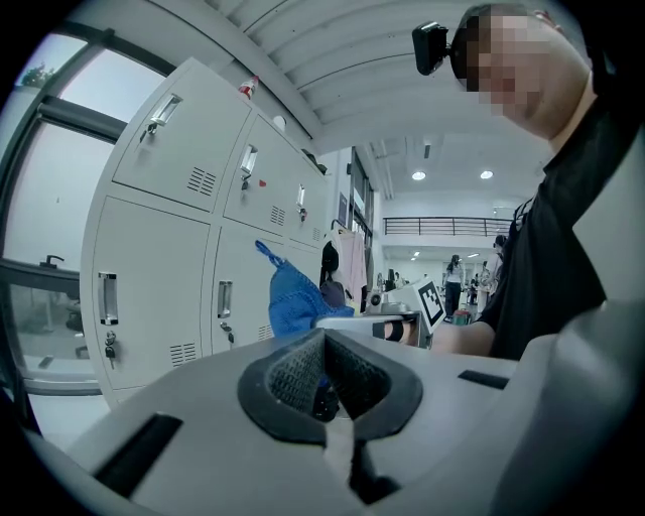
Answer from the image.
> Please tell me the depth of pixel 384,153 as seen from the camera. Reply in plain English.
144.5 inches or so.
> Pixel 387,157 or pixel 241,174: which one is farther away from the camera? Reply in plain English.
The more distant is pixel 387,157.
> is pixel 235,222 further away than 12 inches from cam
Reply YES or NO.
YES
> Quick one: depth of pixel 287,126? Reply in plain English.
Roughly 44.6 inches from the viewpoint.
